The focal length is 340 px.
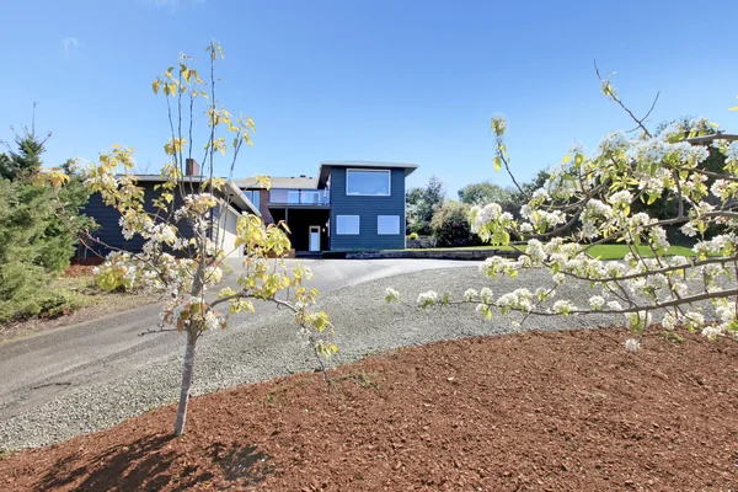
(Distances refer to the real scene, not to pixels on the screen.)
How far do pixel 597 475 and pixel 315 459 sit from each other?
5.86ft

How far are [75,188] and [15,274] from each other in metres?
3.37

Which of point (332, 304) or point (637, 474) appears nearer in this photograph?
point (637, 474)

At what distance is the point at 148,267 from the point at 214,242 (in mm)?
569

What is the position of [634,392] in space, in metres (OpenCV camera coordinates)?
(2.34, 1.30, 3.00)

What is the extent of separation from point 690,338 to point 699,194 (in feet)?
10.4

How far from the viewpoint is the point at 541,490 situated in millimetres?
1979

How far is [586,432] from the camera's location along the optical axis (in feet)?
8.16

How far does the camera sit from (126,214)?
2701 millimetres

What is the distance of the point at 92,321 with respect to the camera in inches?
279

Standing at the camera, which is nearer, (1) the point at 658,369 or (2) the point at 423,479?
(2) the point at 423,479

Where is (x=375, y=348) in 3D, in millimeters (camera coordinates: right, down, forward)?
(89, 1347, 4465)

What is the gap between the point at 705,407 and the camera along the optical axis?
280cm

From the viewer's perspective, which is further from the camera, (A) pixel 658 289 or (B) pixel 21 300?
(B) pixel 21 300

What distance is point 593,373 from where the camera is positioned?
338 cm

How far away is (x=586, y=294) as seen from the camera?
6.11 metres

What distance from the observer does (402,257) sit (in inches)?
672

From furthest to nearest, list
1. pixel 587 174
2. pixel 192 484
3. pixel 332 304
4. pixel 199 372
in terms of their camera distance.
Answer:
pixel 332 304, pixel 199 372, pixel 192 484, pixel 587 174

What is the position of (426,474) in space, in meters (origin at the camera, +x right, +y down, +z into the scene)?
(0.36, 1.44, 2.15)

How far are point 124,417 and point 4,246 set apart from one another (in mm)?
5872

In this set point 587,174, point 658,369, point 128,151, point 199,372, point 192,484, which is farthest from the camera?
point 199,372

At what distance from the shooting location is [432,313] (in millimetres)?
5574

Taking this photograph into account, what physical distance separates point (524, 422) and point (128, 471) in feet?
9.51
